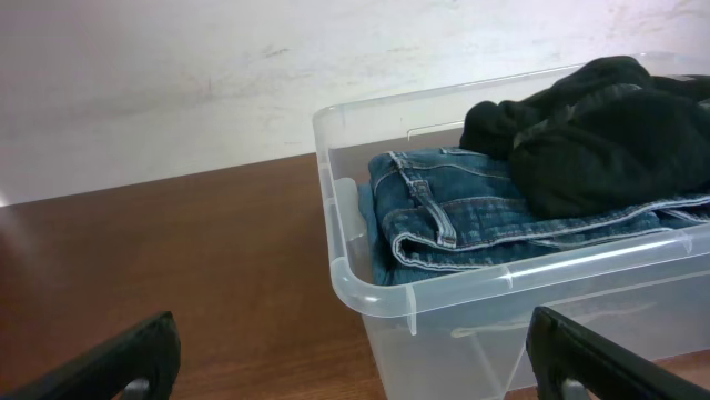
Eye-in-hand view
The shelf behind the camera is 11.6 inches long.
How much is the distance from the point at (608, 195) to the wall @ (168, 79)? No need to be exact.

0.58 meters.

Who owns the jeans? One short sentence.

I can't tell from the photo who owns them.

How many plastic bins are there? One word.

One

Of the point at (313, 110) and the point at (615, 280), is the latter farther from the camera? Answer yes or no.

No.

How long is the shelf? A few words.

11.6 inches

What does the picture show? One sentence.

A clear plastic bin holding folded blue denim and a bunched black cloth sits on a brown wooden surface by a white wall, with dark gripper fingers at the bottom edge.

